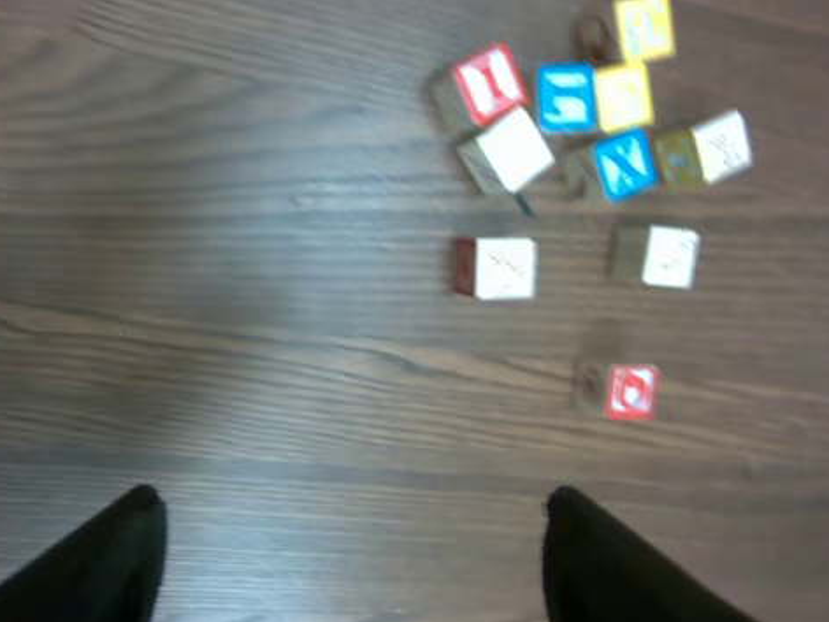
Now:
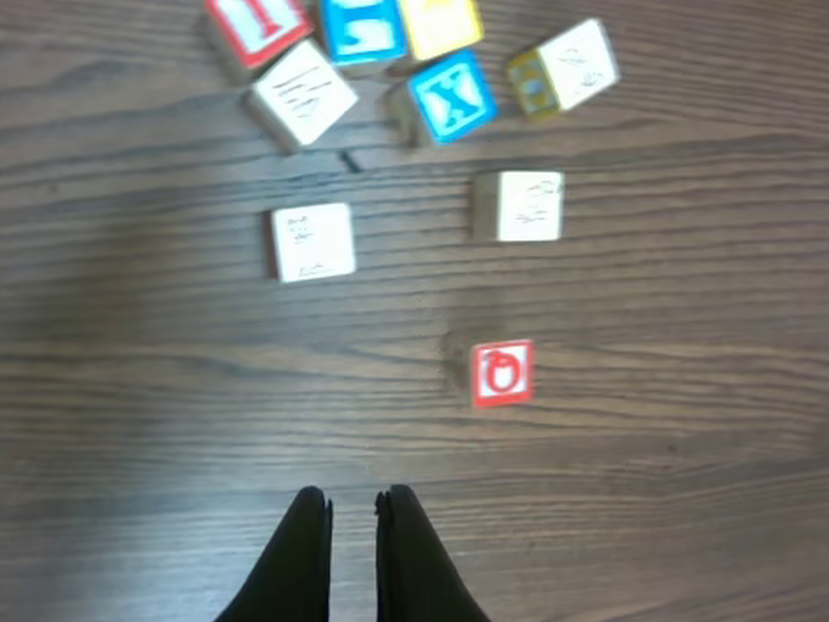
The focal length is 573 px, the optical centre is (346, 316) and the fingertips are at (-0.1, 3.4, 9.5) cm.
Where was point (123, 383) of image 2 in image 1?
[322, 367]
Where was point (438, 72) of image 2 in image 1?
[617, 143]
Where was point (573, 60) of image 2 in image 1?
[719, 144]
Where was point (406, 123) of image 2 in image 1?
[574, 180]
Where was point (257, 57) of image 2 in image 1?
[484, 116]
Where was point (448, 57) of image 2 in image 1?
[626, 132]
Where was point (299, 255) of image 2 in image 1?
[491, 278]
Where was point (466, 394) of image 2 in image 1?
[597, 407]
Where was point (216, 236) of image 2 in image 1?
[414, 254]
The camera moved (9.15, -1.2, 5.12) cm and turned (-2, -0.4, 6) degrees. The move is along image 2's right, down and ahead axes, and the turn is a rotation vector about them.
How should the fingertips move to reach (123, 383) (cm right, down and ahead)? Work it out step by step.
Same point in image 1: (322, 367)
Lens distortion: small
Corrected for the turn = (322, 367) rotated by (2, 0.4, -6) degrees = (330, 349)
Shift in x = 330 − 123 = 207 px
Pixels from centre = 330 − 346 = -16 px
Depth = (focal length × move right − pixels from centre × move ahead) ÷ shift = (573 × 9.15 − (-16) × 5.12) ÷ 207 = (5242.95 − (-81.92)) ÷ 207 = 5324.87 ÷ 207 = 25.7 cm
Right of the camera = (x − centre x) × depth ÷ focal length = (123 − 346) × 25.7 ÷ 573 = -10.0 cm
Down from the camera = (y − centre y) × depth ÷ focal length = (383 − 316) × 25.7 ÷ 573 = 3.0 cm
Offset = (right, down, depth) − fingertips = (-10.0, 3.0, 25.7) − (-0.1, 3.4, 9.5) = (-9.9, -0.4, 16.2) cm
If I closed now, would that point be between the fingertips? no
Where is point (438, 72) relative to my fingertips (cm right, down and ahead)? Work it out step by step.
Same point in image 1: (617, 143)
Lens distortion: small
Corrected for the turn = (617, 143) rotated by (2, 0.4, -6) degrees = (604, 92)
Shift in x = 604 − 438 = 166 px
Pixels from centre = 604 − 346 = 258 px
Depth = (focal length × move right − pixels from centre × move ahead) ÷ shift = (573 × 9.15 − 258 × 5.12) ÷ 166 = (5242.95 − 1320.96) ÷ 166 = 3921.99 ÷ 166 = 23.6 cm
Right of the camera = (x − centre x) × depth ÷ focal length = (438 − 346) × 23.6 ÷ 573 = 3.8 cm
Down from the camera = (y − centre y) × depth ÷ focal length = (72 − 316) × 23.6 ÷ 573 = -10.0 cm
Offset = (right, down, depth) − fingertips = (3.8, -10.0, 23.6) − (-0.1, 3.4, 9.5) = (3.9, -13.4, 14.1) cm
If I closed now, would that point be between the fingertips? no
